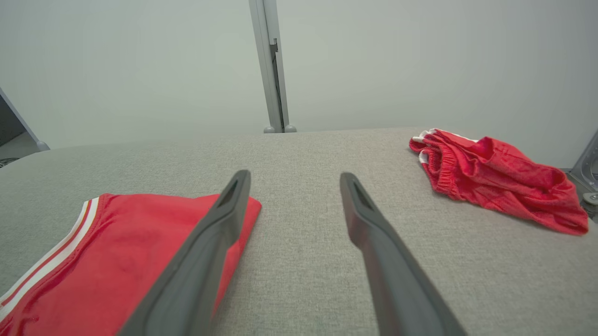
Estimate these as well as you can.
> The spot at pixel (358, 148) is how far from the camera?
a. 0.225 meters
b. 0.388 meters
b.
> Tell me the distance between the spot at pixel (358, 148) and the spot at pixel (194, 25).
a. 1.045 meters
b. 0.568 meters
b.
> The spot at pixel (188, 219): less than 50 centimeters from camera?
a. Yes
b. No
a.
